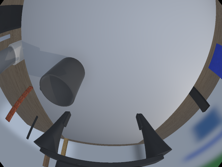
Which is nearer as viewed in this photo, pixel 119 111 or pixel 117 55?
pixel 117 55

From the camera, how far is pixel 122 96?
0.286m

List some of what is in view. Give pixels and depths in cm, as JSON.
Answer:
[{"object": "mug", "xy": [58, 87], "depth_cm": 20.8}]

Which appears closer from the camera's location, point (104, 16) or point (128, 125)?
point (104, 16)

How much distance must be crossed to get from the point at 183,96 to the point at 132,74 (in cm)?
32.3

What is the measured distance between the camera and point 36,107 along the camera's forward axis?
1733mm

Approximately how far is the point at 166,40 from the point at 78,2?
0.242m

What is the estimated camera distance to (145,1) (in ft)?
0.395

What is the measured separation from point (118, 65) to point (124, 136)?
20.78 inches

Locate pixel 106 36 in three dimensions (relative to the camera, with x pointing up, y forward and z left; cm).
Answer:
(10.9, 17.7, 1.0)

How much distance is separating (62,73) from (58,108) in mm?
282

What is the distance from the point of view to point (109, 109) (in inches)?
12.77

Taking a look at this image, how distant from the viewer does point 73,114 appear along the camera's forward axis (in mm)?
352

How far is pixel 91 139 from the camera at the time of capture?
56.4 cm

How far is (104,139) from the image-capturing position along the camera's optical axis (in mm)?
562

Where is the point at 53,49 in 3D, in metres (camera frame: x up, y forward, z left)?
(0.095, 0.183, 0.159)

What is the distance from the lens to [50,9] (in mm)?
117

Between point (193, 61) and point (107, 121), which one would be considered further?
point (107, 121)
